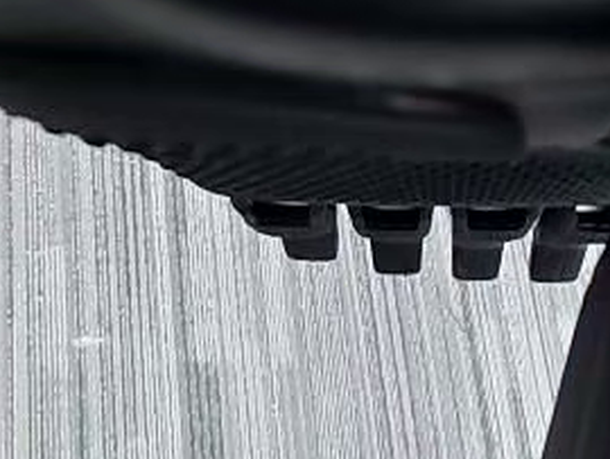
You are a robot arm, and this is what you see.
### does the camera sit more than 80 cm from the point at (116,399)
nope

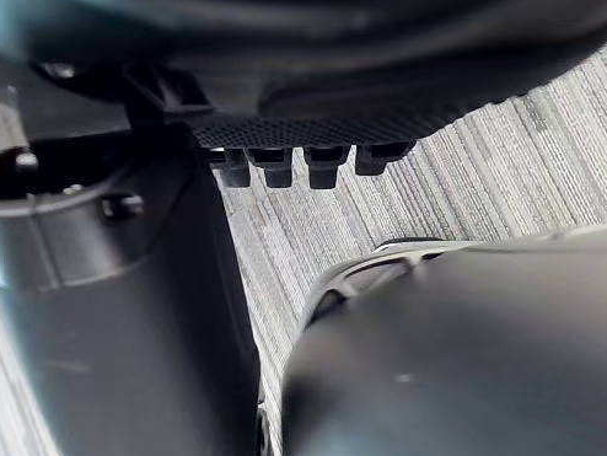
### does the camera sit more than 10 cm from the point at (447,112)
nope

